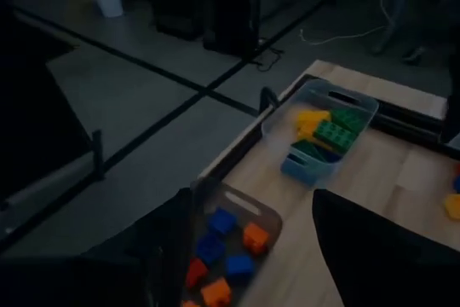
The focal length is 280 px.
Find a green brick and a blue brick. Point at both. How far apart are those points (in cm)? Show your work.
Green brick: at (330, 133), depth ≈ 46.3 cm
Blue brick: at (222, 222), depth ≈ 40.3 cm
Gap across the image ≈ 22.3 cm
Depth gap = 46.3 - 40.3 = 6.0 cm
Straight-line distance = √(gap across the image² + depth gap²) = √(22.3² + 6.0²) = 23.1 cm
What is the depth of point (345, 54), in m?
2.354
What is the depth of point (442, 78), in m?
2.047
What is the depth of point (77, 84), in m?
2.177
